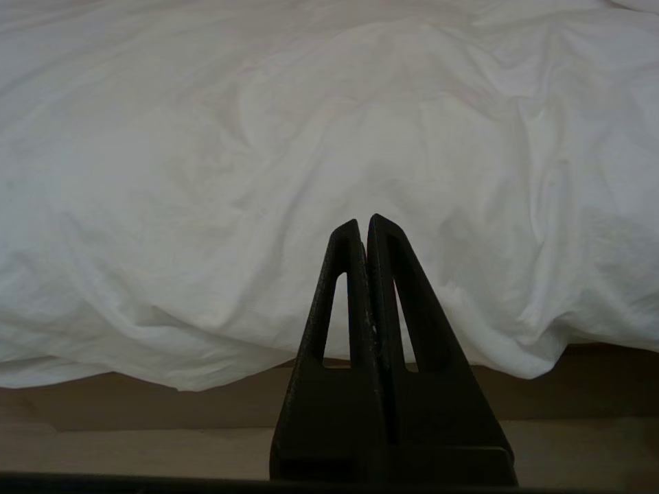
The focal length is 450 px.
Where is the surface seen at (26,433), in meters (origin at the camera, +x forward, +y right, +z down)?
(0.901, -0.626, 0.385)

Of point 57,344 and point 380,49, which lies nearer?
point 57,344

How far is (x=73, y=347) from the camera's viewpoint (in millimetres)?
483

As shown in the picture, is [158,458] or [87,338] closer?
[87,338]

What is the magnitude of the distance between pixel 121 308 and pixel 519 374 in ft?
1.315

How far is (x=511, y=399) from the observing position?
0.778 meters

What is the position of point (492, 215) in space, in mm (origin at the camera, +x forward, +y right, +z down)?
(407, 149, -29)

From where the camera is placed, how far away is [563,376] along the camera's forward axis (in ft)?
2.392

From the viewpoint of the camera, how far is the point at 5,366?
0.591 m

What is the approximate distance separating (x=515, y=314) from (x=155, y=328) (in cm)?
35.1

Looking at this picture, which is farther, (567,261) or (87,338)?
(87,338)

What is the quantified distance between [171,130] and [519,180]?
1.170ft

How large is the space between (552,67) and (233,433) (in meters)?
0.800

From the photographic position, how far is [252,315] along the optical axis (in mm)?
419

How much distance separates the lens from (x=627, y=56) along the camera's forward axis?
490mm

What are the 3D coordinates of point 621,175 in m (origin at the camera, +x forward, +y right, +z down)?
(0.399, 0.262, -0.064)

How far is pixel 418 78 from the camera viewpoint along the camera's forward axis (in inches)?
19.82

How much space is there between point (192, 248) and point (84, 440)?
0.698m

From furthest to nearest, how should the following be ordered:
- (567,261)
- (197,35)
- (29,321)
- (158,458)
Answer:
(158,458) > (197,35) > (29,321) > (567,261)

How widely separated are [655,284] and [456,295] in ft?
0.568

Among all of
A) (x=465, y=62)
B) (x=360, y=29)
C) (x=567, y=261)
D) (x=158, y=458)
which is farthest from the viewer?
(x=158, y=458)

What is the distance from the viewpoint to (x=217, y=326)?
419 millimetres

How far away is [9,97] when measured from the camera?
58.6 cm
